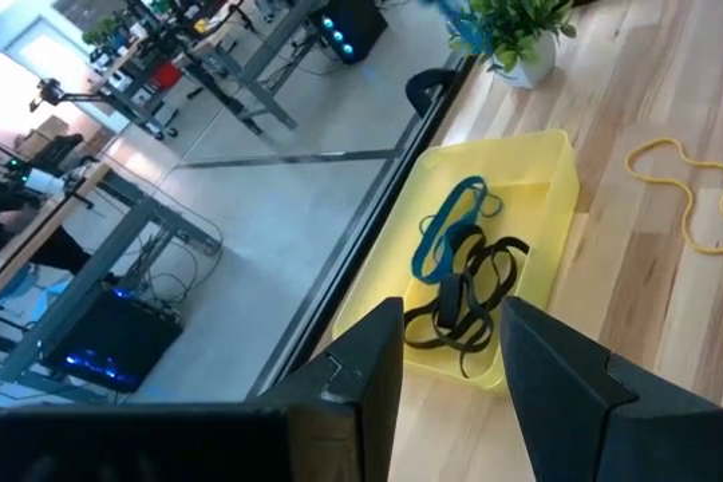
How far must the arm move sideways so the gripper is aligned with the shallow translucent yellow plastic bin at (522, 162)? Right 4 inches.
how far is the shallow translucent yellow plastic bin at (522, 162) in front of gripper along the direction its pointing 15 inches.
